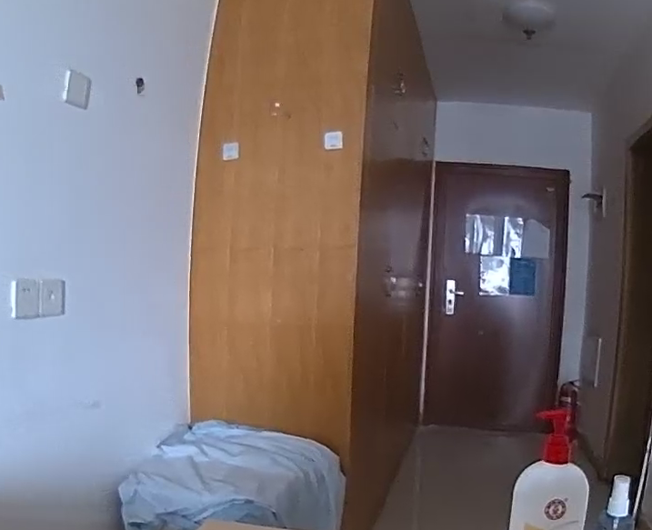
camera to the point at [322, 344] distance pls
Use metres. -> Close to 1.78 m.
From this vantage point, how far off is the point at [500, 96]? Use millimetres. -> The depth is 3945 mm.
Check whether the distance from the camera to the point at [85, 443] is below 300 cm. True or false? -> true
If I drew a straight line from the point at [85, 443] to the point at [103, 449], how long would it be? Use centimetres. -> About 8 cm, straight-line.
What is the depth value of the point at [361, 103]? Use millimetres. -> About 1788 mm from the camera.
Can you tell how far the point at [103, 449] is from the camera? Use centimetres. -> Depth: 140 cm.
